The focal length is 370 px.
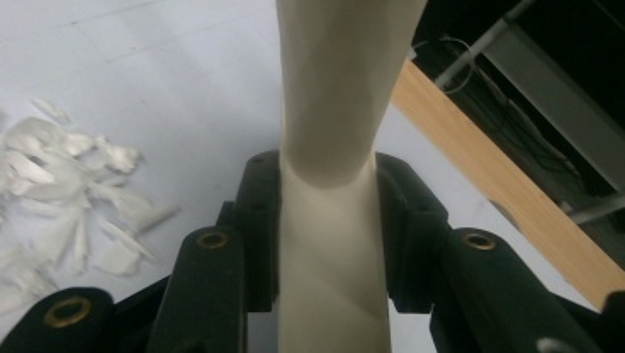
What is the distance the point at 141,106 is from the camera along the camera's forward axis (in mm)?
184

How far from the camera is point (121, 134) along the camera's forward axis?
17.2 cm

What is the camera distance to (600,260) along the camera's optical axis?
12.67 inches

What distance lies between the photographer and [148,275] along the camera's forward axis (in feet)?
0.486

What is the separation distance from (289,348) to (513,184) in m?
0.301

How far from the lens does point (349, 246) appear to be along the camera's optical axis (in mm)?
88

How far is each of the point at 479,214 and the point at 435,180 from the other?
0.129 feet

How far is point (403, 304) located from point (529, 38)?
145.4 cm

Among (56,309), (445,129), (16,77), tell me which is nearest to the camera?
(56,309)

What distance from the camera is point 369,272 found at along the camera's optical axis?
8.5cm

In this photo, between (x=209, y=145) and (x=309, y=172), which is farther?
(x=209, y=145)

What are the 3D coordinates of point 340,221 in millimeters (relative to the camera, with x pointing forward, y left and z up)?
(91, -7, -11)

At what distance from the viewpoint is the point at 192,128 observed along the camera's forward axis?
191mm

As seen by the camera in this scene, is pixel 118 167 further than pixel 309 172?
Yes

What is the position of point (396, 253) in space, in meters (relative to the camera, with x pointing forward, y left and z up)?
(0.084, -0.019, -0.017)

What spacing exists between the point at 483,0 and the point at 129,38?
141.1 cm

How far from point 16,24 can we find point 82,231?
117 mm

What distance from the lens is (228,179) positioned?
186mm

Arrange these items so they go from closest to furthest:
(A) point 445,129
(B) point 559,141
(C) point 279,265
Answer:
(C) point 279,265, (A) point 445,129, (B) point 559,141

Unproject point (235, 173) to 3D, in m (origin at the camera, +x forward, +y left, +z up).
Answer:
(0.189, 0.040, 0.001)

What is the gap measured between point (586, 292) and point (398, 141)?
0.606 feet

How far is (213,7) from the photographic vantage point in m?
0.243

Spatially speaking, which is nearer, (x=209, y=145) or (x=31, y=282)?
(x=31, y=282)
